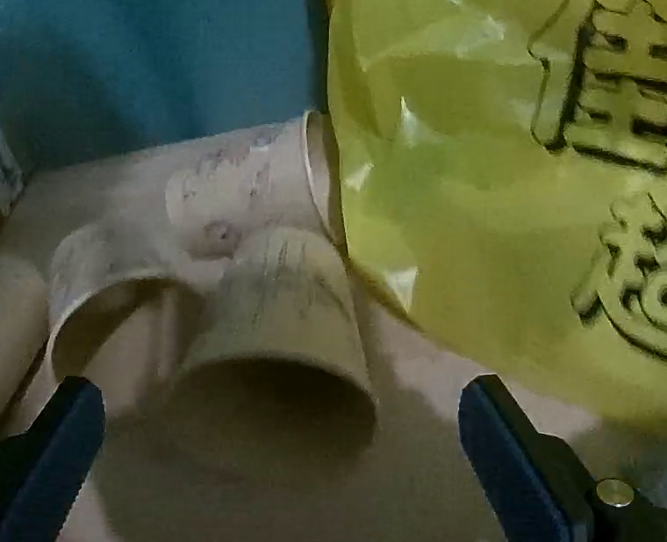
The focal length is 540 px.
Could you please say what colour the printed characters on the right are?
Black or very dark
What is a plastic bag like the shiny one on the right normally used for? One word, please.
Carrying
Is distance camera to the surface at (190, 300) smaller than 10 centimetres? (Y/N)
N
So how far away from us is the surface at (512, 386) in this picture? Use cm. No need to be exact. Tell me briefly.
Approximately 21 centimetres.
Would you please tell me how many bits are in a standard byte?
Eight bits
Depth estimate for the cup near (279, 352), please. Use cm. No need to be exact. Tell me briefly.
About 16 centimetres from the camera.
From where the camera stands, is the surface at (265, 4) or the yellow plastic bag near (640, 54) closer? Tell me briefly.
Should be the yellow plastic bag near (640, 54).
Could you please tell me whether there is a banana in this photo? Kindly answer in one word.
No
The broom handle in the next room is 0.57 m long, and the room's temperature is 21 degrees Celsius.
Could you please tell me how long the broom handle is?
The broom handle is 0.57 m long.
